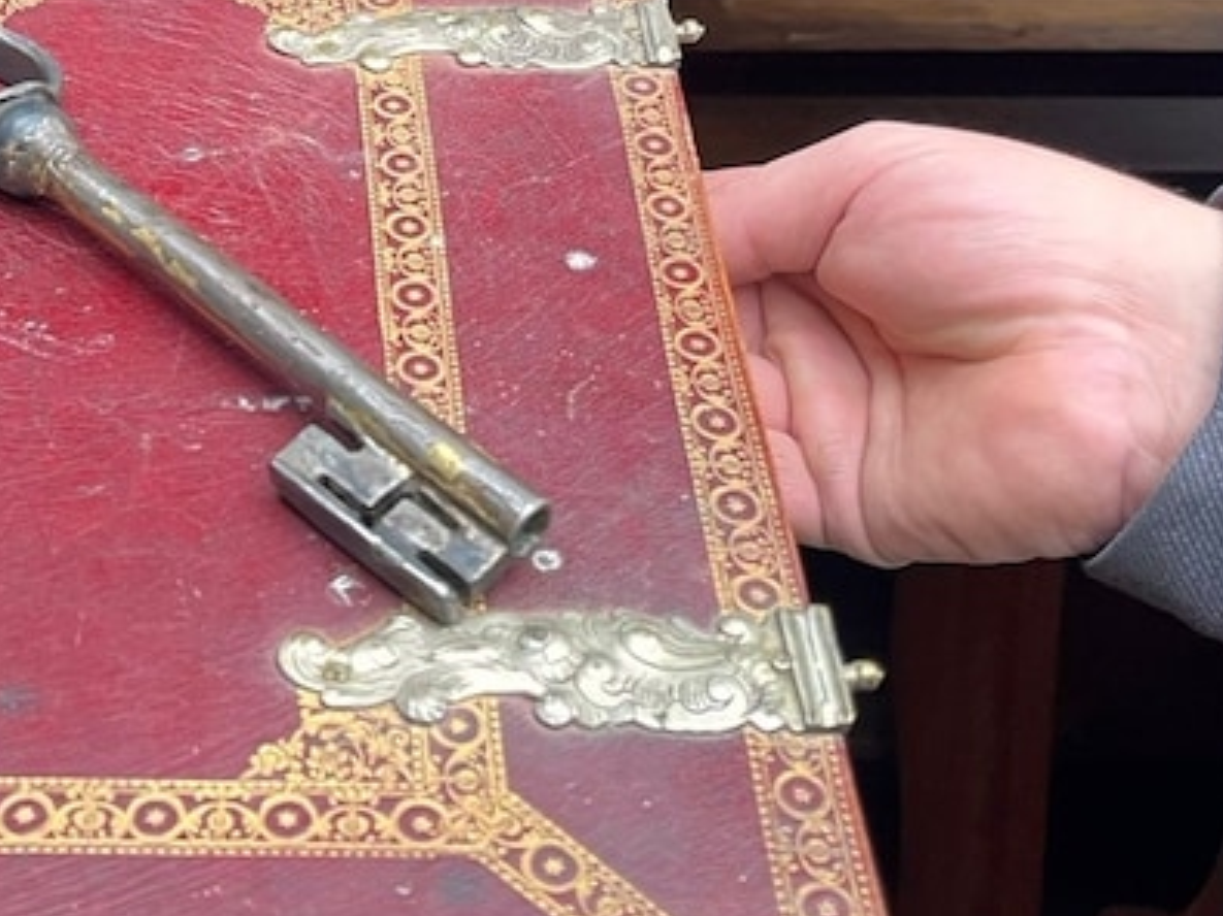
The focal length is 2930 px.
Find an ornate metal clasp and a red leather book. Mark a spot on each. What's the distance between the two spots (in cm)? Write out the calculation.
Ornate metal clasp: pixel (599, 673), depth ≈ 54.2 cm
Red leather book: pixel (116, 707), depth ≈ 53.6 cm
Gap across the image ≈ 8.9 cm
Depth gap = 54.2 - 53.6 = 0.6 cm
Distance = √(gap across the image² + depth gap²) = √(8.9² + 0.6²) = 8.9 cm
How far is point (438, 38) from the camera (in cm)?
71.5
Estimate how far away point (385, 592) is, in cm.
56.1
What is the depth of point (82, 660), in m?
0.545
